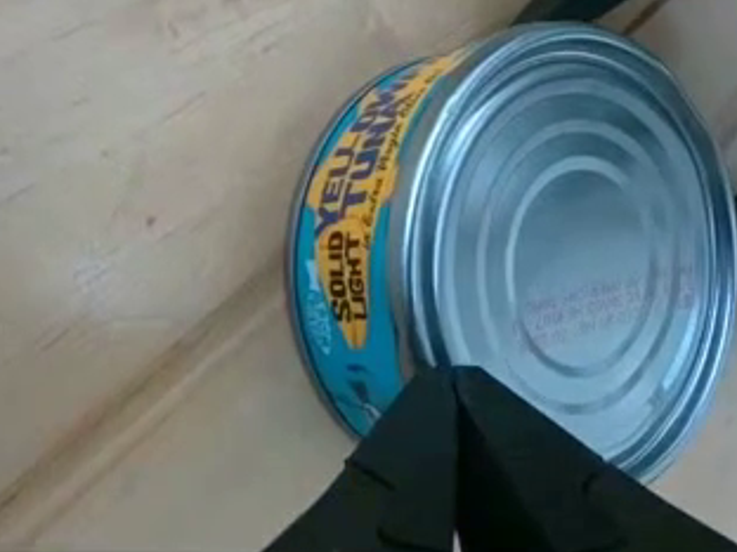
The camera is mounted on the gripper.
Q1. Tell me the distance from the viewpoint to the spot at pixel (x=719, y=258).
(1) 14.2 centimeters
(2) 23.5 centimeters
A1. 1

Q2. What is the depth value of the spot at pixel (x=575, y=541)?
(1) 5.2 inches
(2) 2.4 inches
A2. 2

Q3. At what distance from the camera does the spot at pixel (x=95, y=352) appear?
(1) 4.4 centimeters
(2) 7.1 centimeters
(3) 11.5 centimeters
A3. 3

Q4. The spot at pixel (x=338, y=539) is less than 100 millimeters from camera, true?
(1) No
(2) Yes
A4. 2

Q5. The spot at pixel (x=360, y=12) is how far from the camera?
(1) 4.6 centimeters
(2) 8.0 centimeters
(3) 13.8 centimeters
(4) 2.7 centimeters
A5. 3

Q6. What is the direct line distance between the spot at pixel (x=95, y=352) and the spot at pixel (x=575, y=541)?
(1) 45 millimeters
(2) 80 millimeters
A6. 2

